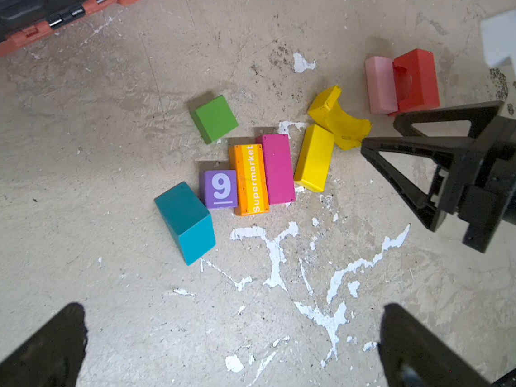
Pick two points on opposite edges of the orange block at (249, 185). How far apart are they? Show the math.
True size: about 5.7 cm
Edge pixels: (245, 145), (252, 214)
Size in the image = sqrt((252 - 245)^2 + (214 - 145)^2) = 69 px
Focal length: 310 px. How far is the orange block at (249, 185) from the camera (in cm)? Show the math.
Depth = focal length * true size / size in the image = 310 * 5.7 / 69 = 25.6 cm
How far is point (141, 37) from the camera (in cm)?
26.3
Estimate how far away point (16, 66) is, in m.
0.222
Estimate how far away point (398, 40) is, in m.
0.403
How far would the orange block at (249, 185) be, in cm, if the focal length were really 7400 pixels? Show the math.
Depth = focal length * true size / size in the image = 7400 * 5.7 / 69 = 611.3 cm
